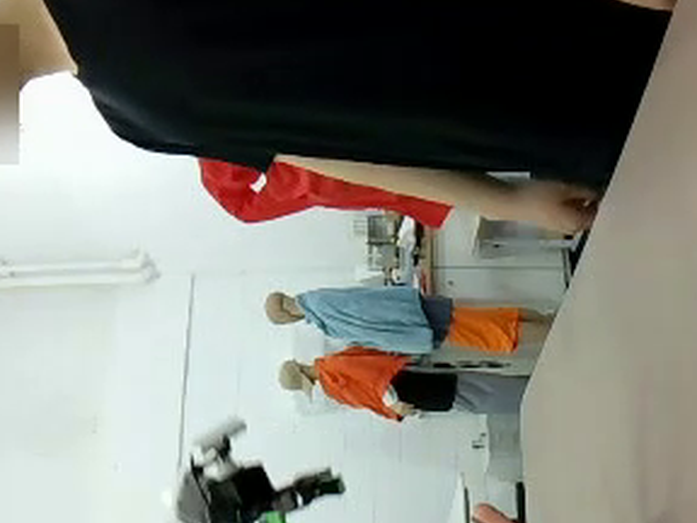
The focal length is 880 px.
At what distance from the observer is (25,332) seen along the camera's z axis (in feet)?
17.00

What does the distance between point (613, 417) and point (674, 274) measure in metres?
0.22

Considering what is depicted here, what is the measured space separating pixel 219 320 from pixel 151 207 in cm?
86.8

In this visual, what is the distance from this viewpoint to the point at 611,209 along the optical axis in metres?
0.81

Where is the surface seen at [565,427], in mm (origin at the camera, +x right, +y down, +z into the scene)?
(260, 196, 1018)

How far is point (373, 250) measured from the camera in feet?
17.73

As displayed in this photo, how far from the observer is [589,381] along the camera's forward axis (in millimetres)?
895

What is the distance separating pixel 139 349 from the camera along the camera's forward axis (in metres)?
5.28

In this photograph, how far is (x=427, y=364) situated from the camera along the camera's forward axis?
5.19m

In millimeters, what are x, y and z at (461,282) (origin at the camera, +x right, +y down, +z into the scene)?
(674, 118, 5246)

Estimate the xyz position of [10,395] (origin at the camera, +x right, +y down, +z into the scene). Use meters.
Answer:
(-2.028, 0.762, 4.954)

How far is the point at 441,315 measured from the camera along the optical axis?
499.5cm

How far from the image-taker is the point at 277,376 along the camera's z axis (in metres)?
5.42

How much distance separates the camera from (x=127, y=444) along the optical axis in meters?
4.94
